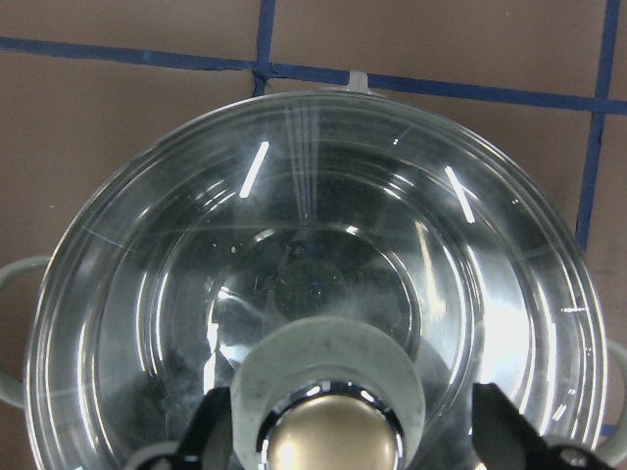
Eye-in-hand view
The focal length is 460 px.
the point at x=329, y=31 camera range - 314mm.
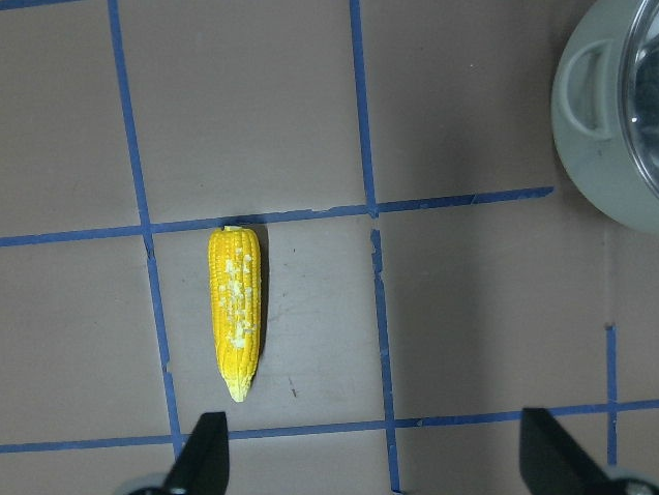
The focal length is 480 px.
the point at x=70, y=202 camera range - 503mm.
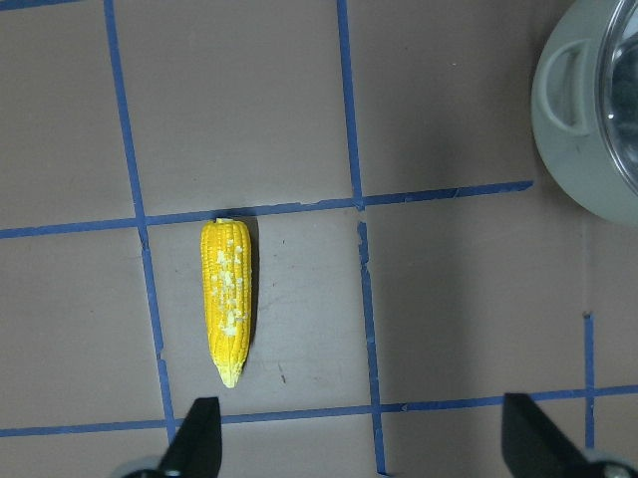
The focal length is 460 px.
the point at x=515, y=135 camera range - 478mm.
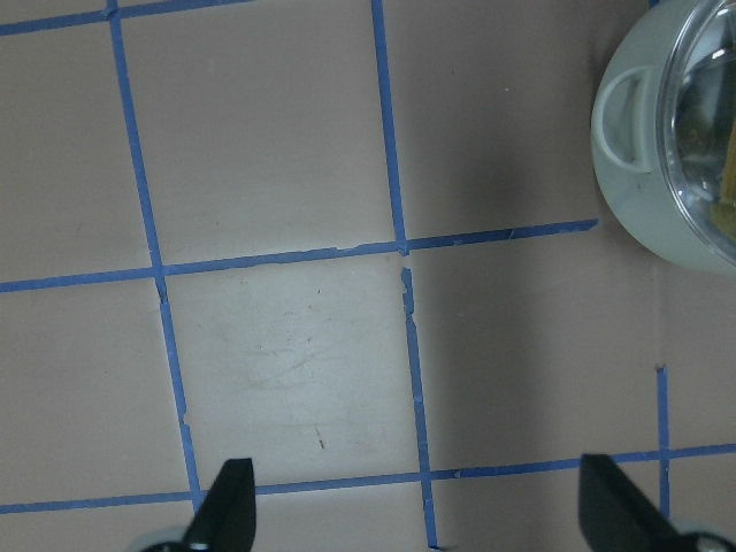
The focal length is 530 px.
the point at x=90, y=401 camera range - 540mm.
